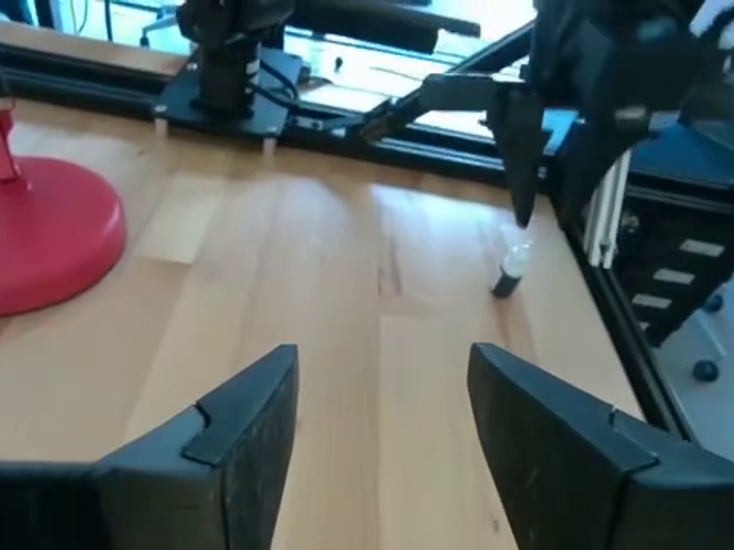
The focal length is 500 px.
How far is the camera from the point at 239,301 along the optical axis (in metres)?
0.344

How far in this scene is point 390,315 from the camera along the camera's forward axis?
1.211ft

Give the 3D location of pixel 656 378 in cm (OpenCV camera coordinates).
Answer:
(21.1, 7.6, 37.8)

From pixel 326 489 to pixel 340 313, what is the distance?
128mm

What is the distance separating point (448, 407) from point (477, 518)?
6.9cm

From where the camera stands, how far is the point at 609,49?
0.849 feet

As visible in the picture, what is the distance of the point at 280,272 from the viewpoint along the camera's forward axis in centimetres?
37.5

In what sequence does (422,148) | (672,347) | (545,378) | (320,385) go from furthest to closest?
(672,347)
(422,148)
(320,385)
(545,378)

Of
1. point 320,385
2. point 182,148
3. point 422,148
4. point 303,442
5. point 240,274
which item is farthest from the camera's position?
point 422,148

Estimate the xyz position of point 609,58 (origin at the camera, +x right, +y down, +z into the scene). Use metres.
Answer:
(0.121, -0.109, 0.260)

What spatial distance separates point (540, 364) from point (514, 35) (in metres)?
0.288

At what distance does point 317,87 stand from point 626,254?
0.414m

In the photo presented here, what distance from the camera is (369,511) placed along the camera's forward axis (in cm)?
26.1

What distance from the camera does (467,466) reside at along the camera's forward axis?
0.294 meters

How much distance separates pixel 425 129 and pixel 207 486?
0.535 meters

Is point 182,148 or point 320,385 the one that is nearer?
point 320,385

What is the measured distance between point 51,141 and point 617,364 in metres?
0.514

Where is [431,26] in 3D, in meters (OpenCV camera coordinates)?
(0.094, -0.367, 0.742)

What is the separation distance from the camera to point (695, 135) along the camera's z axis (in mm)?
1582

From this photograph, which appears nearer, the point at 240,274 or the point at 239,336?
the point at 239,336

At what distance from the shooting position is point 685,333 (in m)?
1.792

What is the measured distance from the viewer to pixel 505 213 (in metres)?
0.508

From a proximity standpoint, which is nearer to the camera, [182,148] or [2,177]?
[2,177]
